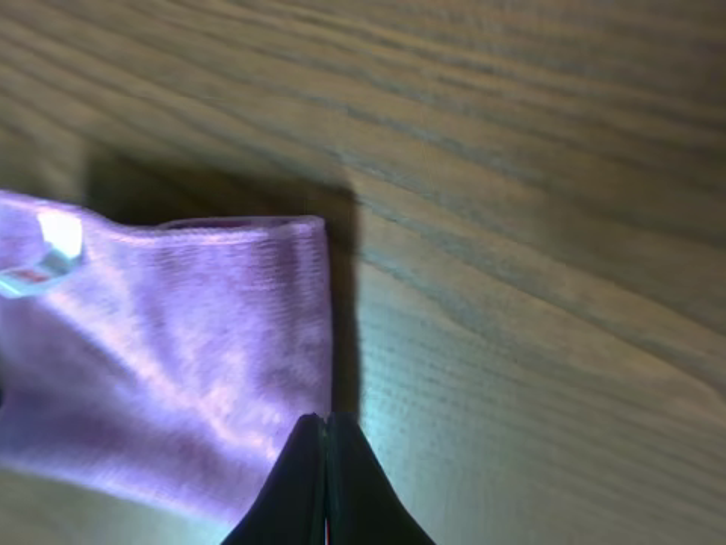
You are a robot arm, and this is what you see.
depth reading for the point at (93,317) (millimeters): 194
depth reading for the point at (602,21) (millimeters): 153
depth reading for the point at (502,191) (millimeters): 167
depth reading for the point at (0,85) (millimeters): 217
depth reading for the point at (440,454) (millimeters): 185
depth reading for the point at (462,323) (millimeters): 176
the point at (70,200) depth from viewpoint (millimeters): 215
